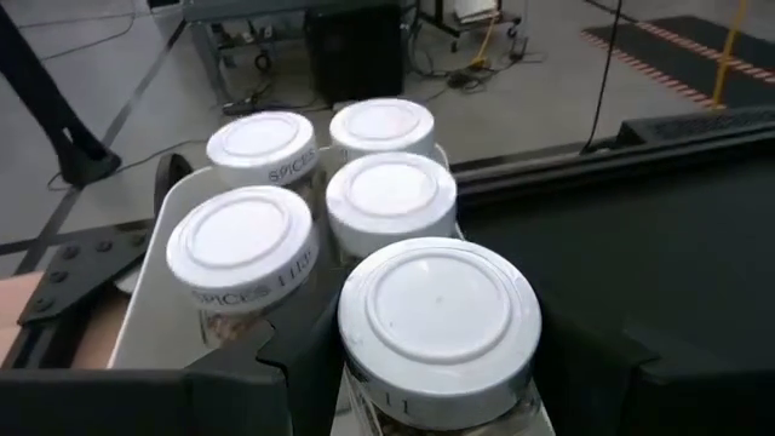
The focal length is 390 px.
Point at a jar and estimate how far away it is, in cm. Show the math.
Location: (440, 310)
Edges: (342, 336), (538, 336)
Apparent size = 538 - 342 = 196 px
Physical size ≈ 4.1 cm
Depth = focal length × physical size / apparent size = 390 × 4.1 / 196 = 8.2 cm
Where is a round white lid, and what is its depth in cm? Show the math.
Location: (380, 125)
Edges: (329, 129), (432, 126)
Apparent size = √((432 - 329)² + (129 - 126)²) = 103 px
Physical size ≈ 4.2 cm
Depth = focal length × physical size / apparent size = 390 × 4.2 / 103 = 15.9 cm
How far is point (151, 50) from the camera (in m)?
3.241
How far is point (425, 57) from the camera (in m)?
2.780
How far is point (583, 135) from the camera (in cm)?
192.6
